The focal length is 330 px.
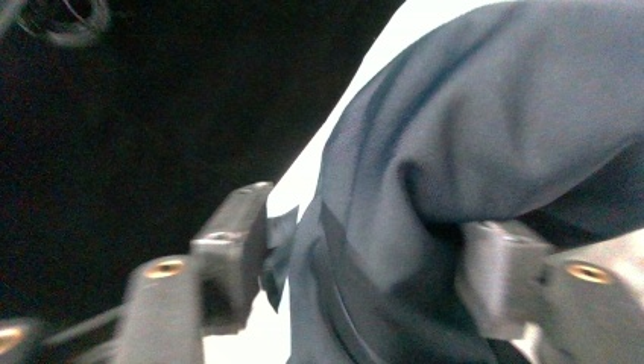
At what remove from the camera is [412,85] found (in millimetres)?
93

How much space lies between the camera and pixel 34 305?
80.7 centimetres

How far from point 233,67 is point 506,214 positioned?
85.5cm

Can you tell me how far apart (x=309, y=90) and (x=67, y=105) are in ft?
1.889

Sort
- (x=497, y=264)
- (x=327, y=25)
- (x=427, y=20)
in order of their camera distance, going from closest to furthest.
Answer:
(x=497, y=264), (x=427, y=20), (x=327, y=25)

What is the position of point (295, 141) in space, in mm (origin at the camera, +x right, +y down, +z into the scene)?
(-76, -124, 995)

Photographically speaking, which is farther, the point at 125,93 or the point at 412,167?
the point at 125,93

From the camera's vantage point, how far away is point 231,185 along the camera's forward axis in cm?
95.4

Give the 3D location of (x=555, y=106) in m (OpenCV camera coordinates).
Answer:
(0.058, -0.019, 0.080)

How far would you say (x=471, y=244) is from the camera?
89 millimetres

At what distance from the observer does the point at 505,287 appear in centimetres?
7.7

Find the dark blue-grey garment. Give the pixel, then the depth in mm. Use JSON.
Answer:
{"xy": [456, 137], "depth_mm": 85}

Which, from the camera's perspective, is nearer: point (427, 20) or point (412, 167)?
point (412, 167)

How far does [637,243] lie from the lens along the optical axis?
0.427 ft

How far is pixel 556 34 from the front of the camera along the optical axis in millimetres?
82

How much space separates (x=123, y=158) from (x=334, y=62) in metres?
0.614

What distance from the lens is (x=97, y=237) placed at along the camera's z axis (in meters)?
0.826

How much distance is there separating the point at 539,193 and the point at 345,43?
94.9 cm
